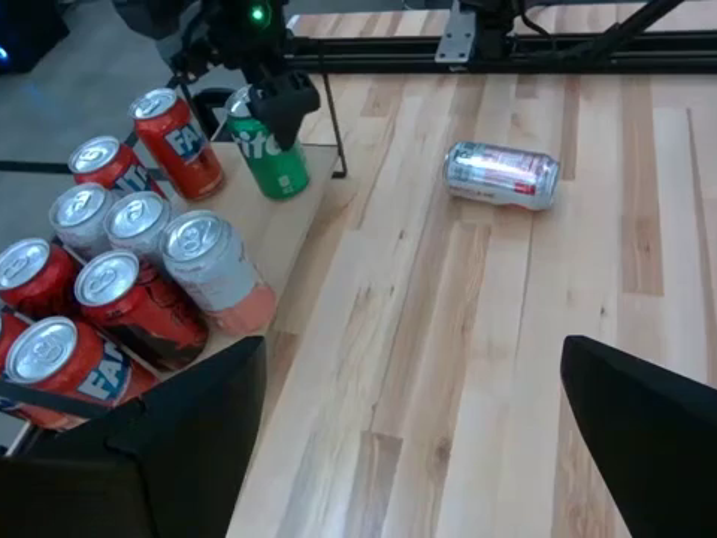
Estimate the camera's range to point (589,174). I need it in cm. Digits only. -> 57.7
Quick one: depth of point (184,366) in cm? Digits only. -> 47.0
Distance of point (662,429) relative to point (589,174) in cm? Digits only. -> 57.1
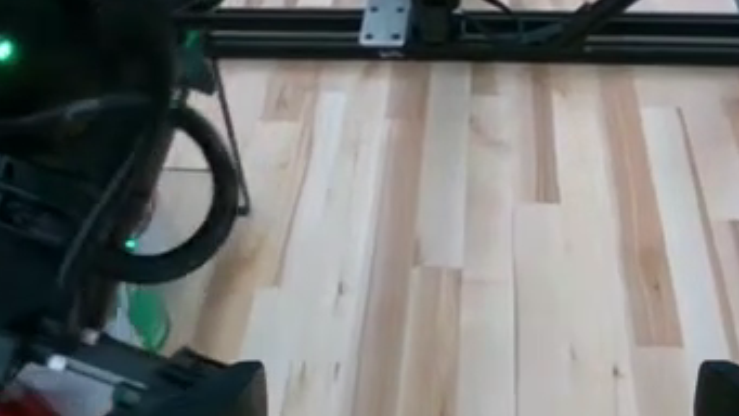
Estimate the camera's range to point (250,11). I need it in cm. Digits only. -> 86.6
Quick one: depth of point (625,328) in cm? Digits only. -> 54.4
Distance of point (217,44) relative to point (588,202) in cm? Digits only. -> 45.4
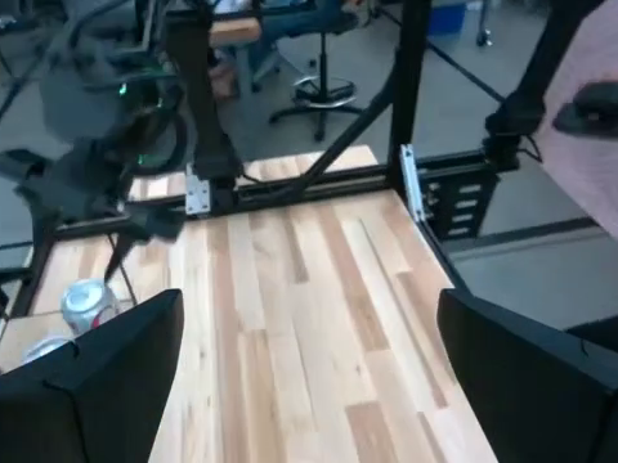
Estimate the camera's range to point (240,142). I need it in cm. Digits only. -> 239.6
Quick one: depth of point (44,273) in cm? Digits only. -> 73.6
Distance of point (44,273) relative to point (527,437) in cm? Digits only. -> 84.8
